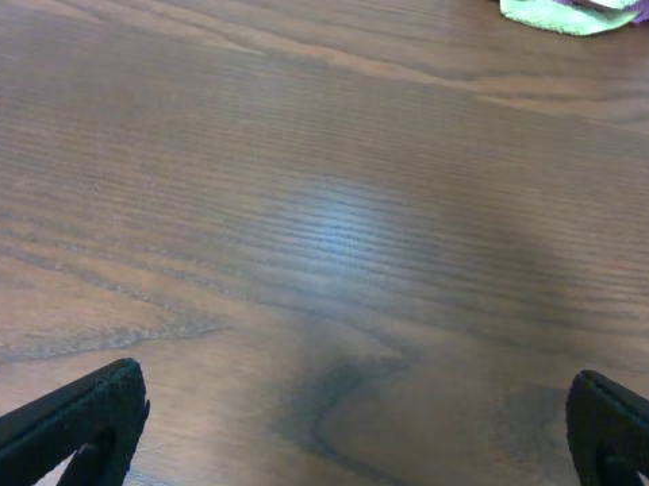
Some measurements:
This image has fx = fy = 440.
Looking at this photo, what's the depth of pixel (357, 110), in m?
0.263 metres
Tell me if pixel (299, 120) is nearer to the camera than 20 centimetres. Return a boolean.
false
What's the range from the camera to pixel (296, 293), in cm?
20.1 centimetres
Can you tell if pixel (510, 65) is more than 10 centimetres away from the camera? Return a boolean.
true
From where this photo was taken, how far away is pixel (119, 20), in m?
0.290 metres
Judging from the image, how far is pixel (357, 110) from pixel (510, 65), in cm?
12.1 centimetres
